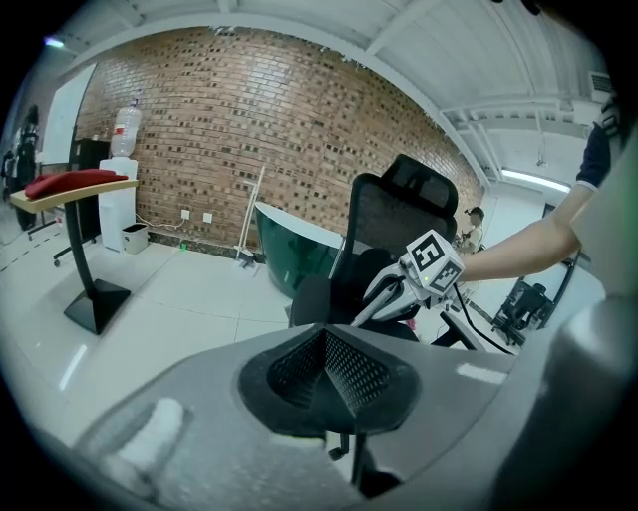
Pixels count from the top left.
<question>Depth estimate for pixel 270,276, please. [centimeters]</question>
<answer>I'd estimate 140.4 centimeters.</answer>
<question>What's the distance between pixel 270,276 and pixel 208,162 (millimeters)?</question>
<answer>roughly 1209 millimeters</answer>
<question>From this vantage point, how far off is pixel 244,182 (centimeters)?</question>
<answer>Somewhere near 120.0 centimeters.</answer>
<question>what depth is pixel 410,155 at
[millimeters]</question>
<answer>Close to 1463 millimeters.</answer>
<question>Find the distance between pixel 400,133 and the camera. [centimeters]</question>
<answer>About 132.3 centimeters from the camera.</answer>
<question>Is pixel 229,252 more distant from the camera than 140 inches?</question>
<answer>no</answer>
